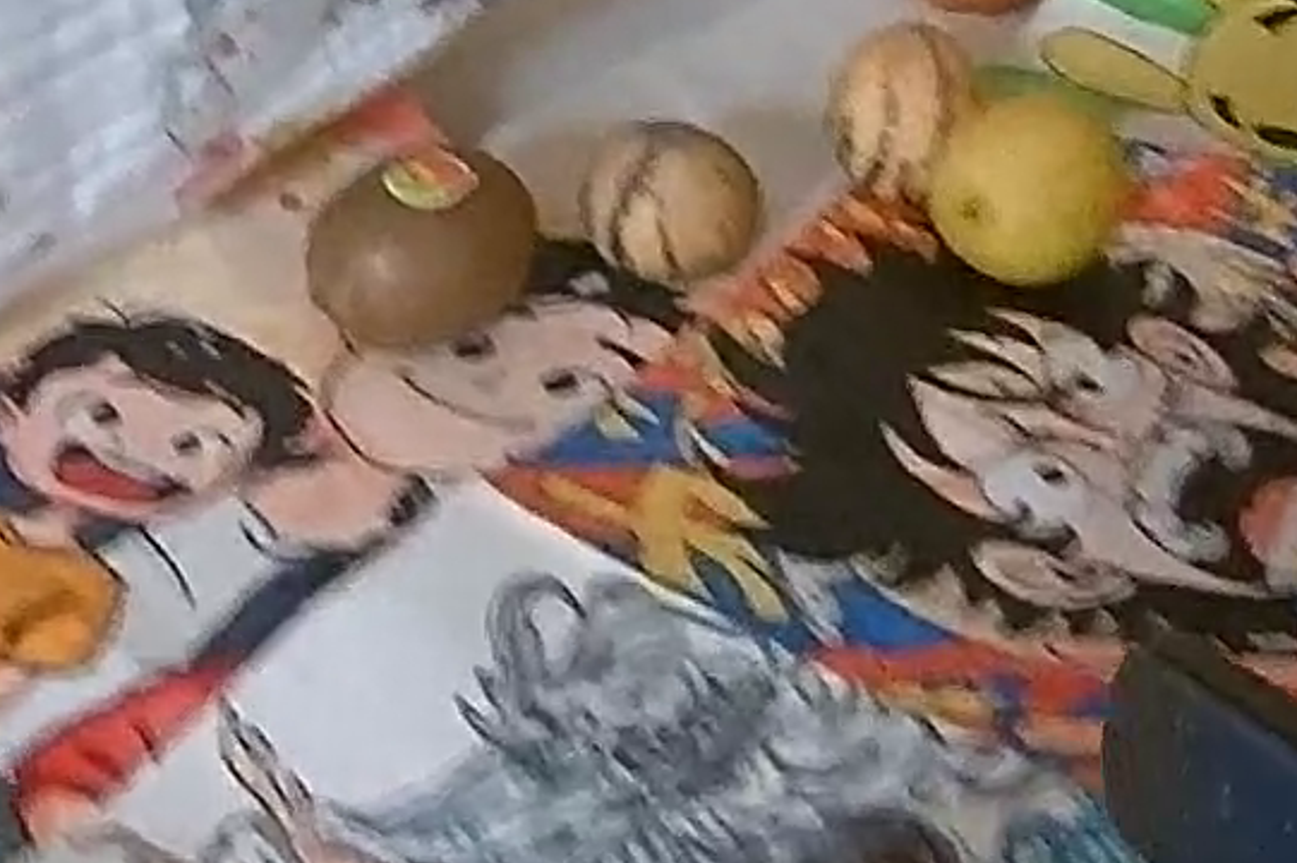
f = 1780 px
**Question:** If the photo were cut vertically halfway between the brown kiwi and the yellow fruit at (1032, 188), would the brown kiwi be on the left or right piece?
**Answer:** left

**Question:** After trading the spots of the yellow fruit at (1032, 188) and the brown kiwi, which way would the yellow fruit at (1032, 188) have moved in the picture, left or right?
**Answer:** left

